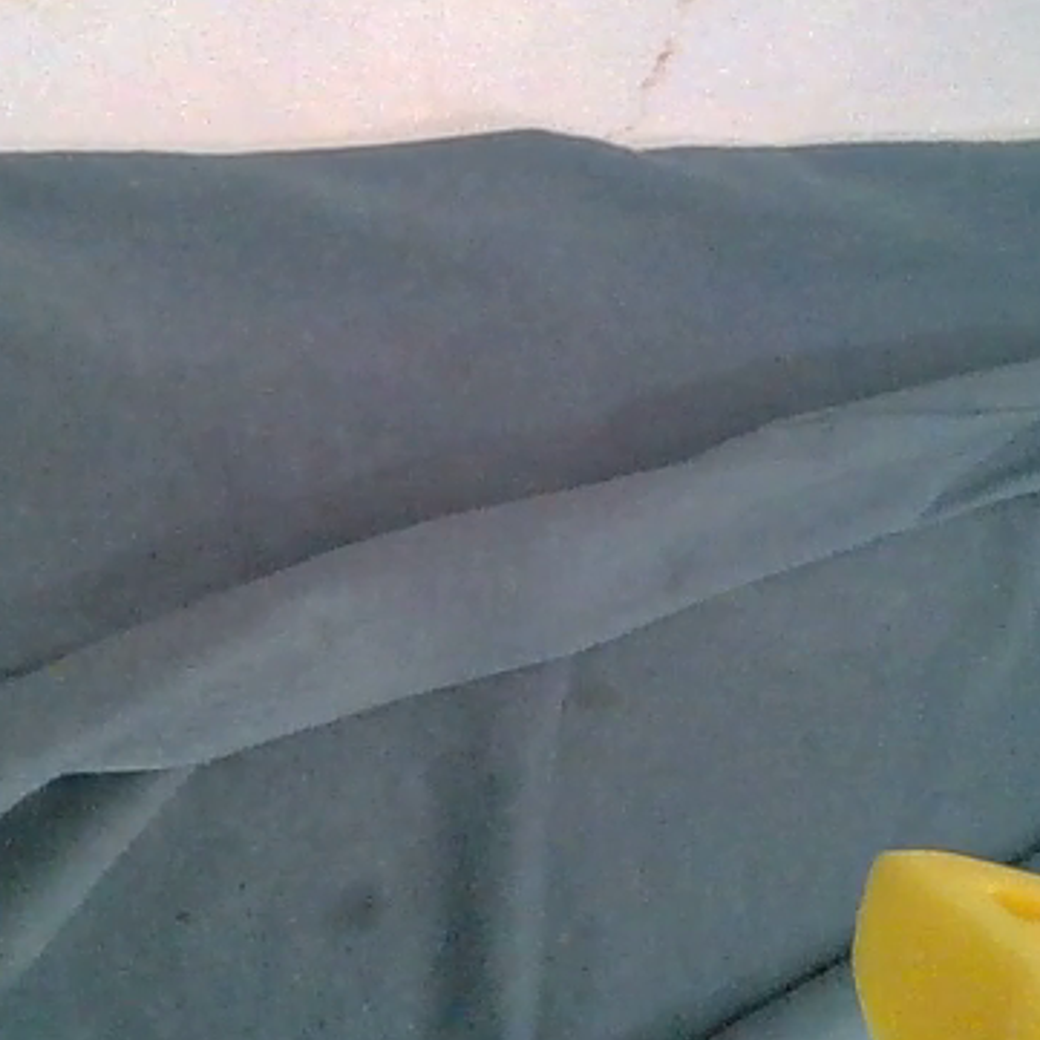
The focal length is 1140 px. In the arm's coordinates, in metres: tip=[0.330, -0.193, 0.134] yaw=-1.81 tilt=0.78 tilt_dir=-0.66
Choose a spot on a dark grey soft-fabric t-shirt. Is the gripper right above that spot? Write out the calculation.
Dark grey soft-fabric t-shirt: pixel (410, 600)
Spot straight below the gripper: (172, 847)
Offset right in the image ≈ 0.036 m
Offset up in the image ≈ 0.041 m
Image right, in the arm's axes = (cos(yaw), sin(yaw)) = (cos(-1.81), sin(-1.81)) = (-0.237, -0.972)
Image up, in the arm's axes = (-sin(yaw), cos(yaw)) = (0.972, -0.237)
Move = offset right × image right + offset up × image up = 0.036 × (-0.237, -0.972) + 0.041 × (0.972, -0.237) = (0.031, -0.045) m
Goal = tip + move = (0.330, -0.193) + (0.031, -0.045) = (0.361, -0.238) m
Length of the move = √(0.031² + (-0.045)²) = 0.055 m
Lined up (within 0.02 m)? 0.055 ≥ 0.02, so no
